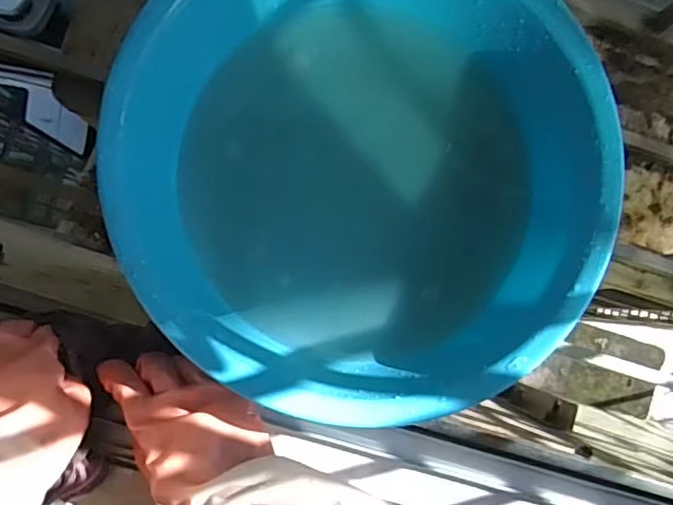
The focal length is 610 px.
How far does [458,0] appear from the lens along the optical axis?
44.6cm

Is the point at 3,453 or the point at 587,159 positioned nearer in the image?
the point at 3,453

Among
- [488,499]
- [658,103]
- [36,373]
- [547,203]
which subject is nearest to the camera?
[36,373]

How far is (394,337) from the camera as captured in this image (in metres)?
0.464

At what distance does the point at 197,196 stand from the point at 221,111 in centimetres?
6.5

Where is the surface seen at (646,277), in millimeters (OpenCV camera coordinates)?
(277, 23, 535)

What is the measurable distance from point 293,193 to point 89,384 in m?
0.207

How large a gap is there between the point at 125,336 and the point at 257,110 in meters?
0.199

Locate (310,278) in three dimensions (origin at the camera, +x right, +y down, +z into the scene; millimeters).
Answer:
(-20, 21, 480)

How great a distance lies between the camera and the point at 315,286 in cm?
47.9

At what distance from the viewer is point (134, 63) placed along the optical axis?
1.279 feet

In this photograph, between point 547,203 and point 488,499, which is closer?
point 547,203

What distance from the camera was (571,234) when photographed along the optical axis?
0.424m

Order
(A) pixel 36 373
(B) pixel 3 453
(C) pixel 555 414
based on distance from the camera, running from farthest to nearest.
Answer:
1. (C) pixel 555 414
2. (A) pixel 36 373
3. (B) pixel 3 453

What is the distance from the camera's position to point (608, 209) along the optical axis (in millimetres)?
402

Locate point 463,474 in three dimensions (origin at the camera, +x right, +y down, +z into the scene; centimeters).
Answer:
(10.5, 18.2, 49.1)

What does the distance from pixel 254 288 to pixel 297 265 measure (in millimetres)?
39

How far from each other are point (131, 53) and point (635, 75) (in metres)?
0.429

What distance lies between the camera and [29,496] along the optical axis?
356 mm

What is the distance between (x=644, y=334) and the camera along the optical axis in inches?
84.93

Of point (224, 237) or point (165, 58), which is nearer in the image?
point (165, 58)

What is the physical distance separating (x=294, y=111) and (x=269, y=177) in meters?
0.055

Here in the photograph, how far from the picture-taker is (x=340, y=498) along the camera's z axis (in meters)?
0.366
